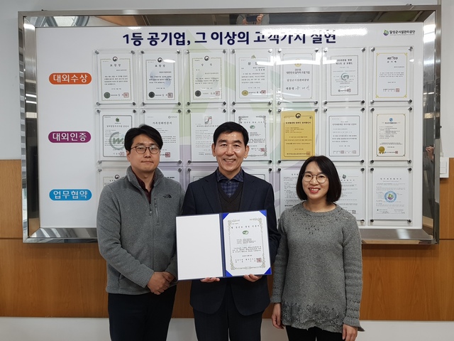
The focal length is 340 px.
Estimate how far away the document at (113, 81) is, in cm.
206.2
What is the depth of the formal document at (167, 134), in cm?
206.1
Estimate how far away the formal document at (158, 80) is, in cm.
205.4
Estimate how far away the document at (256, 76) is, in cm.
203.8
